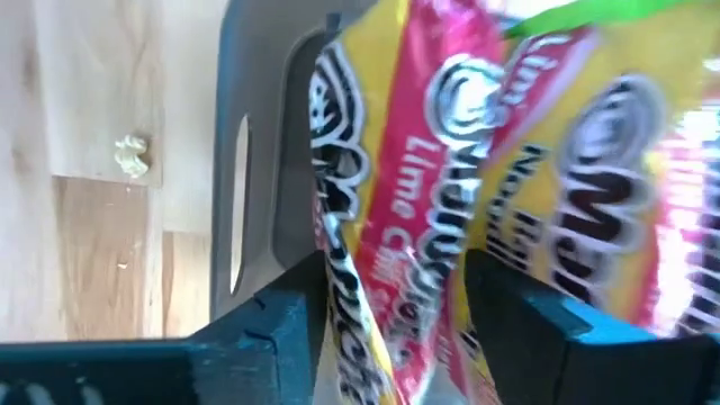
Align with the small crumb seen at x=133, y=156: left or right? Left, as far as I can tell.
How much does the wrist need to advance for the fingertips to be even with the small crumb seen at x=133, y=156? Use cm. Estimated 5.5 centimetres.
